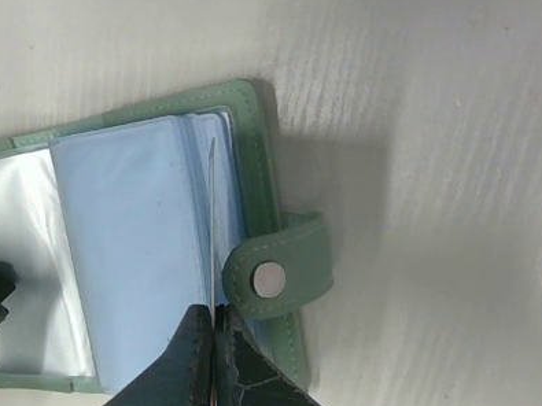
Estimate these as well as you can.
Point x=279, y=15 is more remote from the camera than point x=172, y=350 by 74 millimetres.
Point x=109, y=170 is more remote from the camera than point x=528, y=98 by 34 millimetres.
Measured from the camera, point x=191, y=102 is 193 millimetres away.
